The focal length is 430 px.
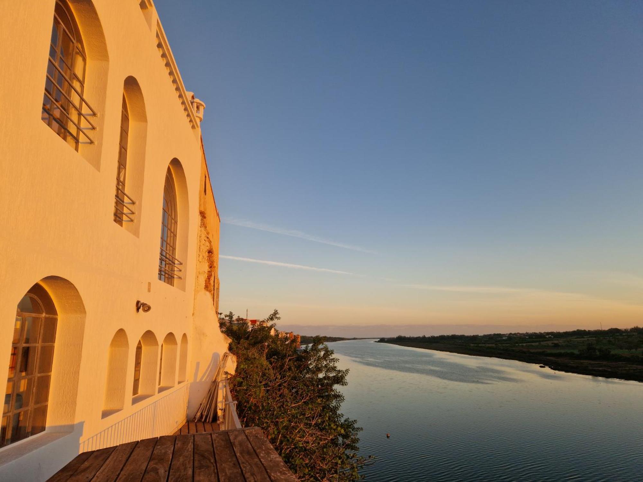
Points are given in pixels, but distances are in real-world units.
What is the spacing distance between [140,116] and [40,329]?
3.56m

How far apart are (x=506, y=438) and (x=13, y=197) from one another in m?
24.1

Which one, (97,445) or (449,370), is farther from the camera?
(449,370)

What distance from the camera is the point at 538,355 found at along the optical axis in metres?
66.8

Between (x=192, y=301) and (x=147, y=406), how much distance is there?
12.3 ft

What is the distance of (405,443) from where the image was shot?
20.5m

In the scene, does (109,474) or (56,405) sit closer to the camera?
(109,474)

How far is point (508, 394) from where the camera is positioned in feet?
106

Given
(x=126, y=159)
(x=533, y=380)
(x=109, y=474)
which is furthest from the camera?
(x=533, y=380)

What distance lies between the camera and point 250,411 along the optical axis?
382 inches

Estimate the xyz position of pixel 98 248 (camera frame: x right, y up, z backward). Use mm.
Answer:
(-2471, -84, -4805)

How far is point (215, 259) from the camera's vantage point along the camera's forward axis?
1405 centimetres

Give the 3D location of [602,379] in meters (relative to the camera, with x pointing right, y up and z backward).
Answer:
(26.58, -13.13, -40.88)

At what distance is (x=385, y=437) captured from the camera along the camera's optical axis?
21109 millimetres

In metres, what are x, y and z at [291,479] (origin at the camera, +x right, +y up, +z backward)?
(-0.17, -1.34, -2.44)

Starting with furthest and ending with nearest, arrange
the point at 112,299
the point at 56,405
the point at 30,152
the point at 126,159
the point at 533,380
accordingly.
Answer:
1. the point at 533,380
2. the point at 126,159
3. the point at 112,299
4. the point at 56,405
5. the point at 30,152

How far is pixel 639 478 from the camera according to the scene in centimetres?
1675

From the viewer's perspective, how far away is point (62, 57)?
4.49 m

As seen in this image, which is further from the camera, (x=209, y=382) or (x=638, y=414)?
(x=638, y=414)

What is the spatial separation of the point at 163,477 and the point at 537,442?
76.0 feet

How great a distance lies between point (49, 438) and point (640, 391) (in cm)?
4188

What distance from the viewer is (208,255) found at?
1204cm

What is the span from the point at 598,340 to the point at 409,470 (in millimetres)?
75961
